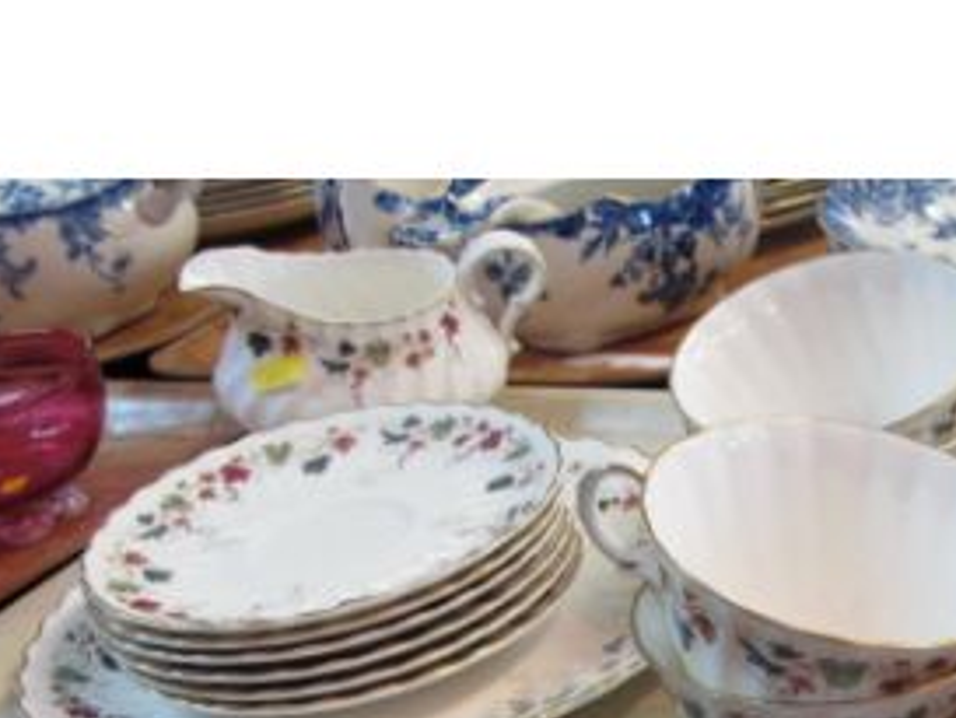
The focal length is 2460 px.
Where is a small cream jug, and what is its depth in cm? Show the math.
Pixel: (365, 327)
Edge pixels: (225, 341), (537, 295)
Span in pixels = √((537 − 225)² + (341 − 295)²) = 315 px
Physical span ≈ 10.7 cm
Depth = focal length × physical span / span in pixels = 2460 × 10.7 / 315 = 83.6 cm
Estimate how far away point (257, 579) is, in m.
0.714
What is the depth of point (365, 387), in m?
0.827
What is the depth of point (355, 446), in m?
0.779
